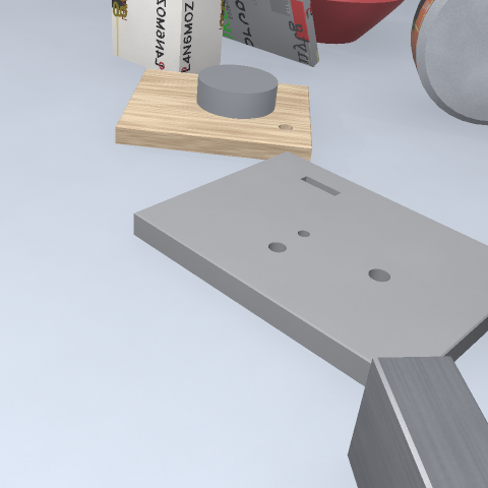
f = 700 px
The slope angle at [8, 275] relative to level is 0 deg.
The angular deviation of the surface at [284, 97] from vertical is 90 deg.
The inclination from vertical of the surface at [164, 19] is 0 deg.
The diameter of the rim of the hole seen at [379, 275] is 0.7 cm.
